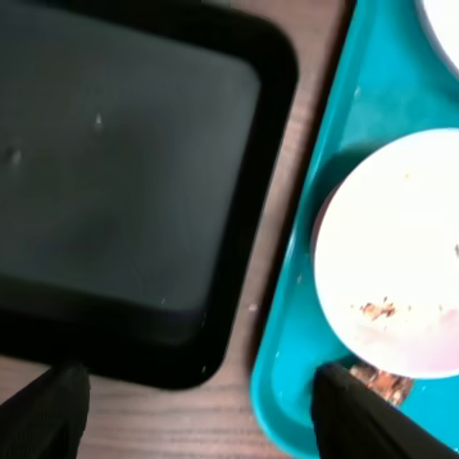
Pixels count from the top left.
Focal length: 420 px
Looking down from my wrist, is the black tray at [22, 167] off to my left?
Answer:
yes
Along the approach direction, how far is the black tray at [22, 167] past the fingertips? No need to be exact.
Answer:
15 cm
